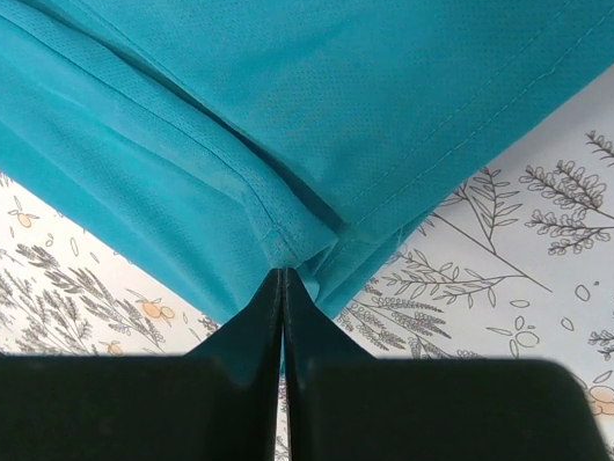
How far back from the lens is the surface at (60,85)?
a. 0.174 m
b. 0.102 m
a
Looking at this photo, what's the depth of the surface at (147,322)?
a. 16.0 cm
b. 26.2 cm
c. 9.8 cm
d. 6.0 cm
b
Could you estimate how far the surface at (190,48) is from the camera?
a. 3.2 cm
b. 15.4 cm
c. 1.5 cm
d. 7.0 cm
b
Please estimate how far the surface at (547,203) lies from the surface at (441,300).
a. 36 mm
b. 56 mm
b
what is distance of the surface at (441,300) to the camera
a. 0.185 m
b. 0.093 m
a
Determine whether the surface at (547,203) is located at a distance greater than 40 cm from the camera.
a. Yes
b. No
b
